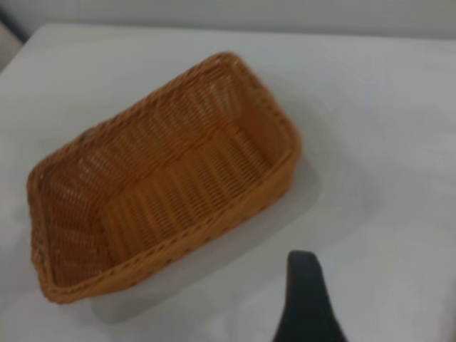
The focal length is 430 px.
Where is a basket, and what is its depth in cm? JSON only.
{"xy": [157, 181], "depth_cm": 53.5}
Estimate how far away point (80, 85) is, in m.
0.707
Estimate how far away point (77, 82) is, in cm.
71.6
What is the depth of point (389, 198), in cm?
42.0
